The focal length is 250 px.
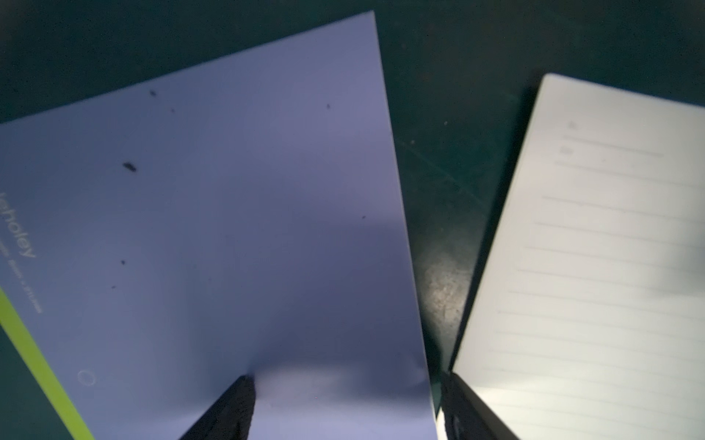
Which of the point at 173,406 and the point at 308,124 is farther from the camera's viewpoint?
the point at 173,406

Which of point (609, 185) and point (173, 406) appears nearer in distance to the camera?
point (609, 185)

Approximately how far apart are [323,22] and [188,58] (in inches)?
1.60

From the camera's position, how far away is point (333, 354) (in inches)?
3.73

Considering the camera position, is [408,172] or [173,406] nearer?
[408,172]

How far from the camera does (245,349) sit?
9.5cm

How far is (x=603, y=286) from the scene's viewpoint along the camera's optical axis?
0.086m

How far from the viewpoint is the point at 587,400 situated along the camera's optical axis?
0.099 meters

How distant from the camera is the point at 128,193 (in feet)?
0.265

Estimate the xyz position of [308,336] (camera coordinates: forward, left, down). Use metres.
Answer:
(0.093, 0.015, 0.037)

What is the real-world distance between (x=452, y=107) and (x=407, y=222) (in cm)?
3.5

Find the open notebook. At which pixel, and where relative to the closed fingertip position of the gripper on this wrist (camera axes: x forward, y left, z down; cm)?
(592, 266), offset (-1.1, -8.4, -4.0)

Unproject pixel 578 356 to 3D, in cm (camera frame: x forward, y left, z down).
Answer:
(9.4, -8.8, 4.4)

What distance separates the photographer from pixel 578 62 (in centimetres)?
7.0

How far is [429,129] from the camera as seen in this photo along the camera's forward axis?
0.248ft

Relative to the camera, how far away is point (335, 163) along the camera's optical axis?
0.079 meters

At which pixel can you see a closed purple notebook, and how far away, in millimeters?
[228,210], 82 millimeters

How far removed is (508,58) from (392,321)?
0.085 meters

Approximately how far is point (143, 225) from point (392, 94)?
0.297 ft
